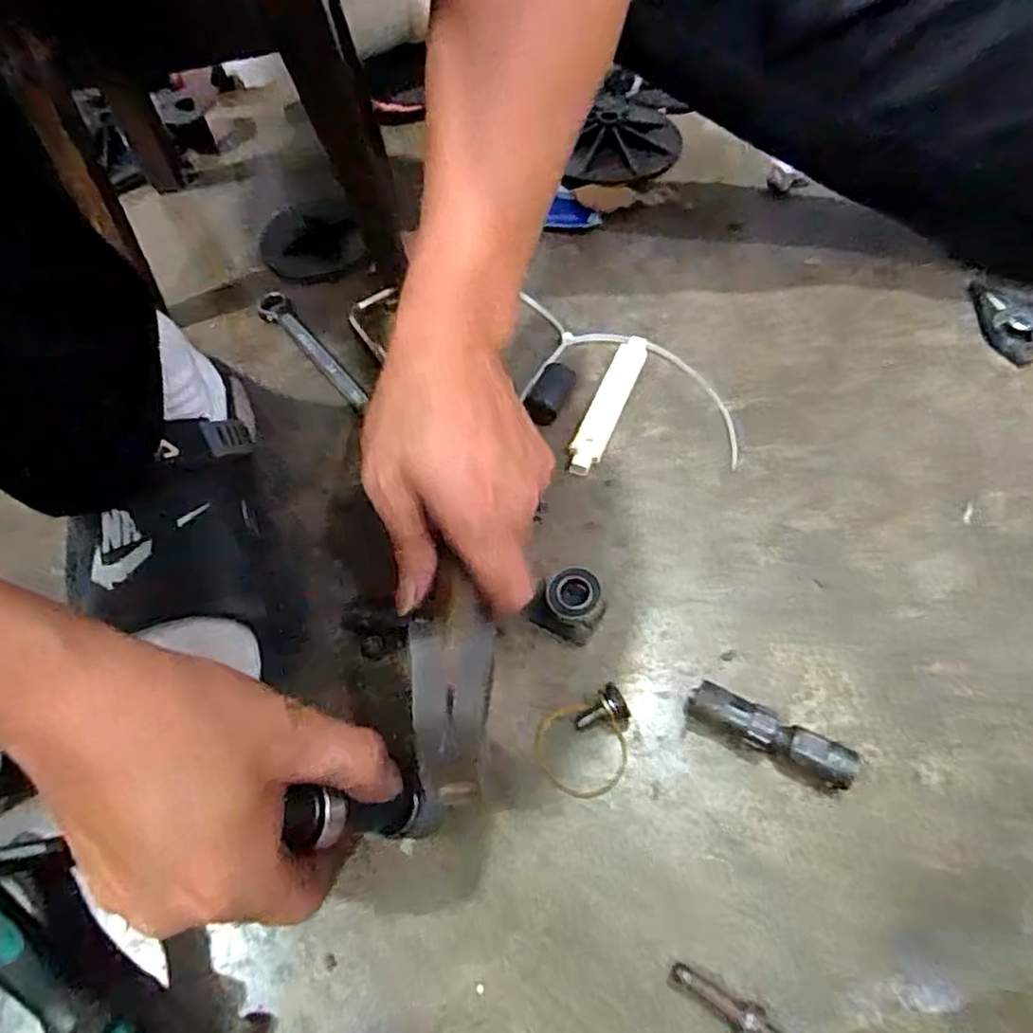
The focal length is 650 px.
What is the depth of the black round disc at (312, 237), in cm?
55.0
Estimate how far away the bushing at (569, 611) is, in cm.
36.1
